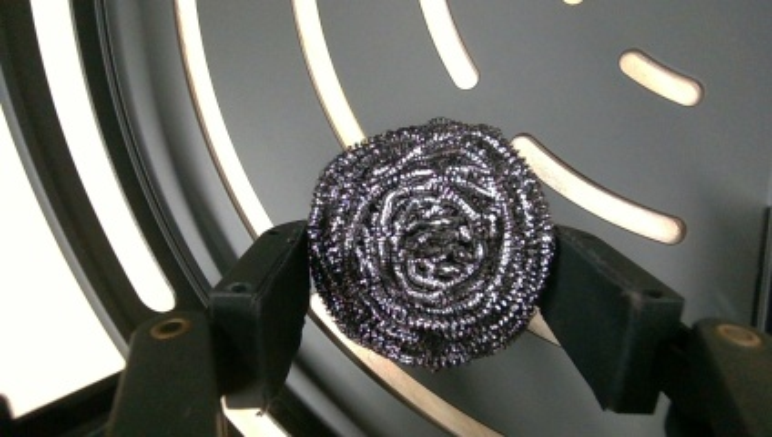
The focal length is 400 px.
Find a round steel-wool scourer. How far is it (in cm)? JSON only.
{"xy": [432, 235], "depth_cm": 7.2}
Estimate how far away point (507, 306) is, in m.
0.07
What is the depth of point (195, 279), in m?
0.13
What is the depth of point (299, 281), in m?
0.08
